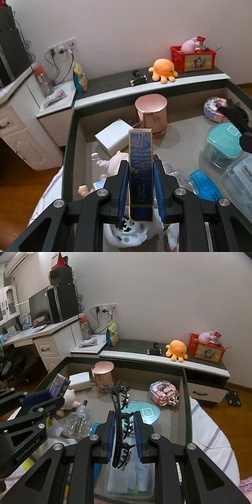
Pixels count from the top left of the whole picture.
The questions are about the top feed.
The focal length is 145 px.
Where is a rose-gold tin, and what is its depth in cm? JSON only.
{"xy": [152, 116], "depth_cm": 19.0}
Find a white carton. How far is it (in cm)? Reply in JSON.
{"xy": [113, 137], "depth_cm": 20.0}
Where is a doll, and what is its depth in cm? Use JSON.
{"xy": [107, 163], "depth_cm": 15.5}
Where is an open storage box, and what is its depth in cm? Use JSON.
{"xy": [71, 137], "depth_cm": 17.5}
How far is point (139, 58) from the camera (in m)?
1.088
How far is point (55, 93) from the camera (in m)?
0.957
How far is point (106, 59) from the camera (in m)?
1.041
